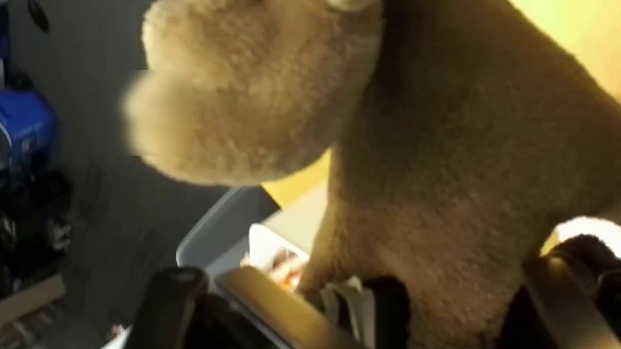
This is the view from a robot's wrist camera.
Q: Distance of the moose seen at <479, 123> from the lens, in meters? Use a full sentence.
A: Along the camera's viewing axis, the moose seen at <479, 123> is 0.115m out.
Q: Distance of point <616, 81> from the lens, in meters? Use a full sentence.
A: Along the camera's viewing axis, point <616, 81> is 0.448m out.
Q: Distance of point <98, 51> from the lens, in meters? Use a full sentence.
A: Along the camera's viewing axis, point <98, 51> is 3.012m out.
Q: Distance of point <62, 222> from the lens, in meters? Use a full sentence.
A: Along the camera's viewing axis, point <62, 222> is 4.638m out.
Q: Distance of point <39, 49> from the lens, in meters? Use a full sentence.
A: Along the camera's viewing axis, point <39, 49> is 3.503m out.
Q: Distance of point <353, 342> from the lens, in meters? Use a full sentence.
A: Along the camera's viewing axis, point <353, 342> is 0.094m out.
